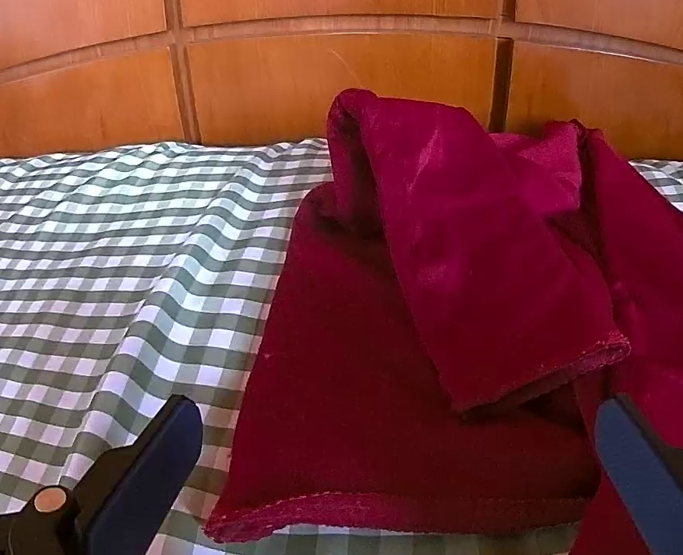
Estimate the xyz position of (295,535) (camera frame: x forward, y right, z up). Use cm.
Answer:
(18.7, -2.2, -11.2)

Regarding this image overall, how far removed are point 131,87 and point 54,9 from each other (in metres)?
0.175

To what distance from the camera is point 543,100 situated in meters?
0.509

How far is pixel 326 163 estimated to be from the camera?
475mm

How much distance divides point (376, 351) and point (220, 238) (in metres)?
0.188

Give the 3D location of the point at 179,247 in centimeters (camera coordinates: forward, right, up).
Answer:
(36.9, -13.0, 2.3)

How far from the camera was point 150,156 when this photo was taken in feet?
1.723

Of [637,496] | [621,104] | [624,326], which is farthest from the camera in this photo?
[621,104]

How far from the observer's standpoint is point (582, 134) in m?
0.408

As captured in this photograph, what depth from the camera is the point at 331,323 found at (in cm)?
28.1

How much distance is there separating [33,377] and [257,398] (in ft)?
0.595

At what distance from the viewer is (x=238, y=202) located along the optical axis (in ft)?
1.412

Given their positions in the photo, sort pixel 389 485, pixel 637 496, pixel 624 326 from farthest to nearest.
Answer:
pixel 624 326 → pixel 389 485 → pixel 637 496

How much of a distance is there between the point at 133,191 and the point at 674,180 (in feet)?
1.941

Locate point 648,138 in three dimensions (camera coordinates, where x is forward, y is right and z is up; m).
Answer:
(0.511, 0.393, 0.182)

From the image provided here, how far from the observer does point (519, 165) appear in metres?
0.331

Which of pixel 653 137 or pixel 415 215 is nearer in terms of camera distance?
pixel 415 215

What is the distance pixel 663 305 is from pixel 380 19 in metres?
0.425

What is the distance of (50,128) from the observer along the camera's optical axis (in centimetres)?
61.3

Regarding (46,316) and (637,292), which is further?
(46,316)

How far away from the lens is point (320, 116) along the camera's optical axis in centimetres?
56.9

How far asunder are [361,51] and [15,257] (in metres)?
0.439

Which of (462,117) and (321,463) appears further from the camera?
(462,117)
